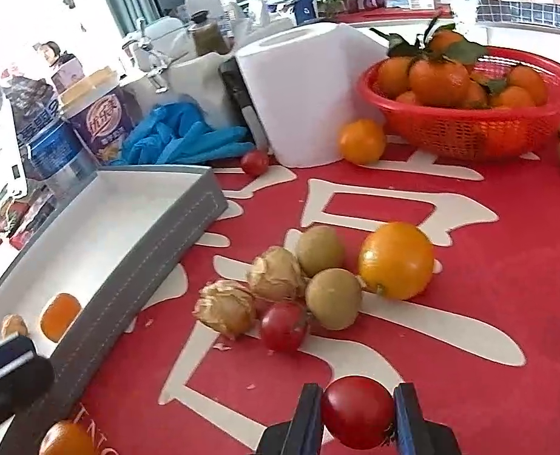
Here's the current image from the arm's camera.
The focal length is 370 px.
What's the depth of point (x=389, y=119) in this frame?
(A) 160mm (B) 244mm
(B)
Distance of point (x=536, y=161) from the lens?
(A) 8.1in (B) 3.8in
(A)
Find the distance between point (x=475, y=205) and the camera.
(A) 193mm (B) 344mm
(A)
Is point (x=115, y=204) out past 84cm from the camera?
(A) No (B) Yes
(A)
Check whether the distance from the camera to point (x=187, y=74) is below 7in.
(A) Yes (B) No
(B)
